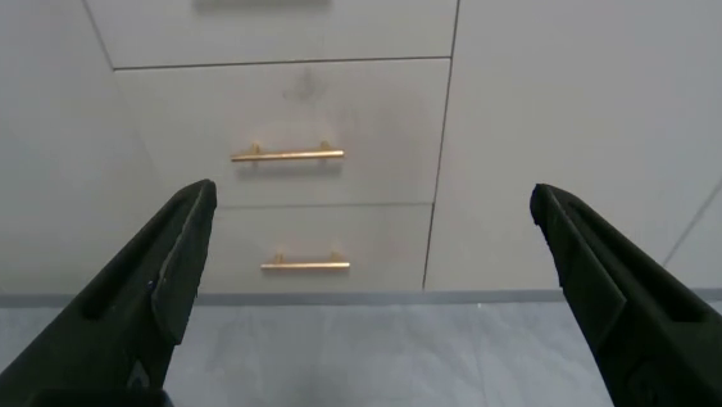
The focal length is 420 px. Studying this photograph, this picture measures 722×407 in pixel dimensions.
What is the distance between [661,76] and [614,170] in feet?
0.524

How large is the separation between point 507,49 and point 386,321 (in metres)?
0.552

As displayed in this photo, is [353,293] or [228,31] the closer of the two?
[228,31]

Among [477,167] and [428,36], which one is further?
[477,167]

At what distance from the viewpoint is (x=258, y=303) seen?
0.892 metres

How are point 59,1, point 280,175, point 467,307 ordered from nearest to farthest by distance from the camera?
point 59,1 → point 280,175 → point 467,307

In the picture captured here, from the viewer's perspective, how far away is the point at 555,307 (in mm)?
868

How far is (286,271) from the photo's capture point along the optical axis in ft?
2.709

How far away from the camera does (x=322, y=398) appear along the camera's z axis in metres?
0.758

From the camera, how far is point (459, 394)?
75.9 centimetres

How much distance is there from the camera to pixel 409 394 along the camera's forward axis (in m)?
0.761

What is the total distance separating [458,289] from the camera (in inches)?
35.39

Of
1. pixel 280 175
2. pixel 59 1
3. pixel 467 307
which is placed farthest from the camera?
pixel 467 307

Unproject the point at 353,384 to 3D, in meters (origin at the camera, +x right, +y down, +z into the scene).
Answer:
(-0.016, 0.332, 0.773)

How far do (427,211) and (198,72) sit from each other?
41.7 cm

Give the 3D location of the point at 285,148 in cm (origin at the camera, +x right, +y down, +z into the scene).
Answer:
(-11.1, -8.0, 60.9)

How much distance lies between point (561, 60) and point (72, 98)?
636mm

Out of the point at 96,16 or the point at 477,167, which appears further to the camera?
the point at 477,167

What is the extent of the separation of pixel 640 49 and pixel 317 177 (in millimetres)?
458

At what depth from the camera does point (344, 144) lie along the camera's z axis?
612mm

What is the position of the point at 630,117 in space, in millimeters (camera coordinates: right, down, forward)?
(377, -121, 604)

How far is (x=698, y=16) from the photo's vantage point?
0.510 m

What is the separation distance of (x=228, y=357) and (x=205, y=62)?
0.561 metres
